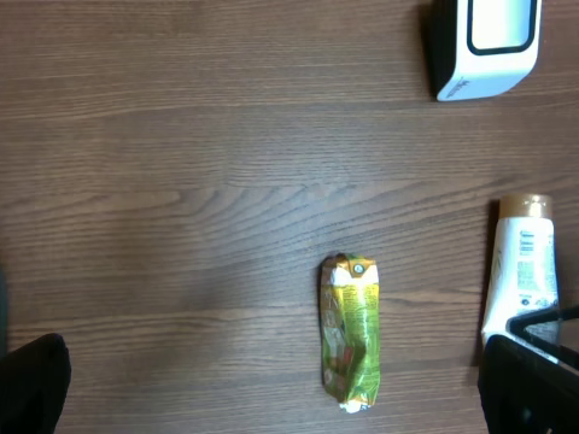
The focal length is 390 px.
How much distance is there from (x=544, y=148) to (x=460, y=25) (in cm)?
18.6

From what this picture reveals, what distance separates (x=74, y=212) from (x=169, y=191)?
97 mm

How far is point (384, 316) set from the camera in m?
0.418

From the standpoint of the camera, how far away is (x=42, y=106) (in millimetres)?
387

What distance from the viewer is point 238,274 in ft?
1.314

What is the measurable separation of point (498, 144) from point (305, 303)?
0.935 feet

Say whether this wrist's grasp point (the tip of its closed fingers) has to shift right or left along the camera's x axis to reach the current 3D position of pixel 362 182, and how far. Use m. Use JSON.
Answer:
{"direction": "right", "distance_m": 0.084}

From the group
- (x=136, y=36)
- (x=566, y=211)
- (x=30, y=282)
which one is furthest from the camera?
(x=566, y=211)

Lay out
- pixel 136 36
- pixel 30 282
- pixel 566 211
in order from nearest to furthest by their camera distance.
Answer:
1. pixel 30 282
2. pixel 136 36
3. pixel 566 211

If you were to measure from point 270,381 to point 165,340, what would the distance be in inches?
4.47

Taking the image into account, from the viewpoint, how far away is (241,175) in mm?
410

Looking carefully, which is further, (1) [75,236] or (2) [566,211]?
(2) [566,211]

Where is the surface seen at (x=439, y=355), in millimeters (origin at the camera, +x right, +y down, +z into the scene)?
(159, 147, 424)

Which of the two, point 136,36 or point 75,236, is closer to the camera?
point 75,236

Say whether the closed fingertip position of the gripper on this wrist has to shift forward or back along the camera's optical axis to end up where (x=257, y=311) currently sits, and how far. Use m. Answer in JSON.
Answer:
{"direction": "forward", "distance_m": 0.305}

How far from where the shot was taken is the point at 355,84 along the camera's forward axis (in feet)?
1.439

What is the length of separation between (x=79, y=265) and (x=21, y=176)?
108 mm

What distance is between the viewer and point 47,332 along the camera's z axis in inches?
14.47

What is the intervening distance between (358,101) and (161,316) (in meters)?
0.310

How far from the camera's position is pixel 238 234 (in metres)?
0.404

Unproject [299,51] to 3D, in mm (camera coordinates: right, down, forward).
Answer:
(11, -183, 433)

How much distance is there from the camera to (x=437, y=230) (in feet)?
1.432

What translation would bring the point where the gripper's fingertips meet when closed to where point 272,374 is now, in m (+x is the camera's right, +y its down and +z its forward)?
(-0.012, 0.126, 0.301)

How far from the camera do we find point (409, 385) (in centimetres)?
41.6

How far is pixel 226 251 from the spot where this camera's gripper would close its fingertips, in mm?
311

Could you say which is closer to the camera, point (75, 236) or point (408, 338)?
point (75, 236)

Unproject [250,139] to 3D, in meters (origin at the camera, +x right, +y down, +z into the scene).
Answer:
(-0.042, -0.083, 0.415)
